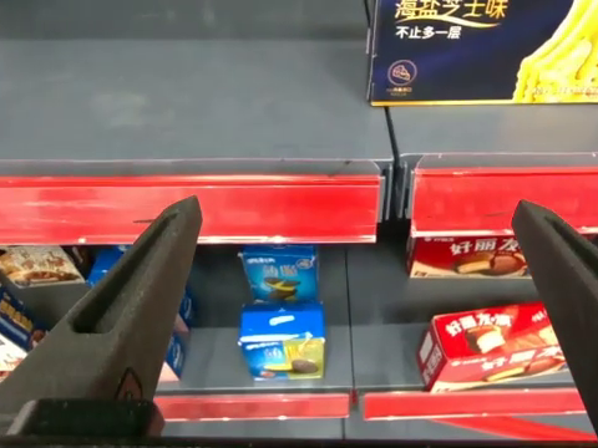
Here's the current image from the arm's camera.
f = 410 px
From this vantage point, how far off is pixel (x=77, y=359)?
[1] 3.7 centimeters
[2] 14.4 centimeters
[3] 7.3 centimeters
[3]
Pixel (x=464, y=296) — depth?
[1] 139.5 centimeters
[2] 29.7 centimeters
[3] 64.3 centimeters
[3]
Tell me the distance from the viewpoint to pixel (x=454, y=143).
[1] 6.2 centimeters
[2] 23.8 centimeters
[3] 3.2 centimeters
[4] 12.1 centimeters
[2]
